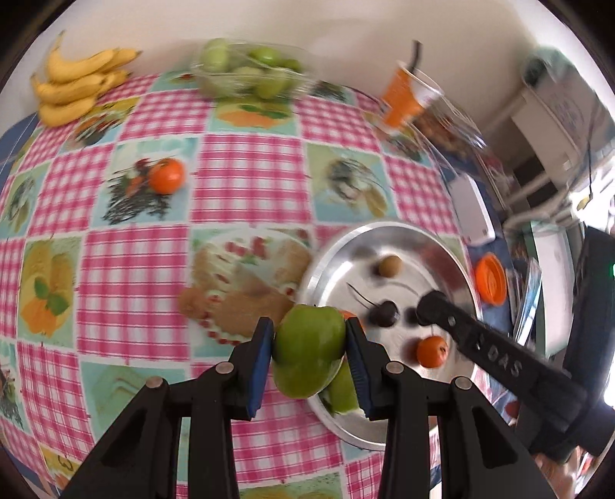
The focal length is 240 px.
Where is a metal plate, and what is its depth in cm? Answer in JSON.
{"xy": [454, 269], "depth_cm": 24.7}
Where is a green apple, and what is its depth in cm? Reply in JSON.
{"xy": [309, 355], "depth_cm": 10.2}
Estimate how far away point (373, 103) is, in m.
0.368
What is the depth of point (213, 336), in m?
0.179
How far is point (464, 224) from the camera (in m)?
0.315
